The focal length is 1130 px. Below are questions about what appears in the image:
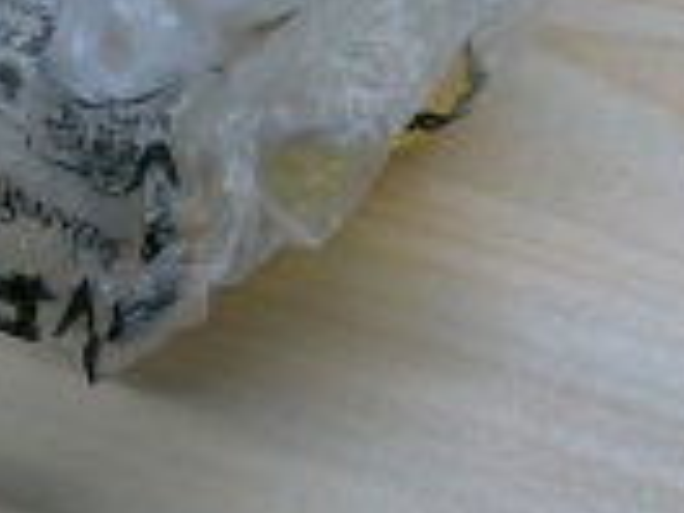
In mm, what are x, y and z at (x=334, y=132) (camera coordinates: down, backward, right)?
(-10, -96, -1)

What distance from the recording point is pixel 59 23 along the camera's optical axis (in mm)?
90

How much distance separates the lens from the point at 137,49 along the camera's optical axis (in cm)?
9.0

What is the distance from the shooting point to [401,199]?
0.12 meters

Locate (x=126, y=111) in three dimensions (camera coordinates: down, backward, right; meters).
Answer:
(-0.011, -0.087, -0.016)

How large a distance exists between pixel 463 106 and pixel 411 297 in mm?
20

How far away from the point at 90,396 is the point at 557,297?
4.8cm

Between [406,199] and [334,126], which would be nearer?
[334,126]

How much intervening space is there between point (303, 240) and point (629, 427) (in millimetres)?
38

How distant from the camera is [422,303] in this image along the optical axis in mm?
115

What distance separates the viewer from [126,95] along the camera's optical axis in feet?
0.29

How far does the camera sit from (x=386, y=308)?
0.376 feet

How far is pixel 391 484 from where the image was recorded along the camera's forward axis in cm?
10.4

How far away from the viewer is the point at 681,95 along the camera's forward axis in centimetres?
13.0

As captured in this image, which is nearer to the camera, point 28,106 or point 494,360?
point 28,106

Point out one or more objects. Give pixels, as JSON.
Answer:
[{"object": "crumpled clear plastic bag", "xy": [137, 54]}]

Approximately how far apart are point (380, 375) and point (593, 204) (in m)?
0.03
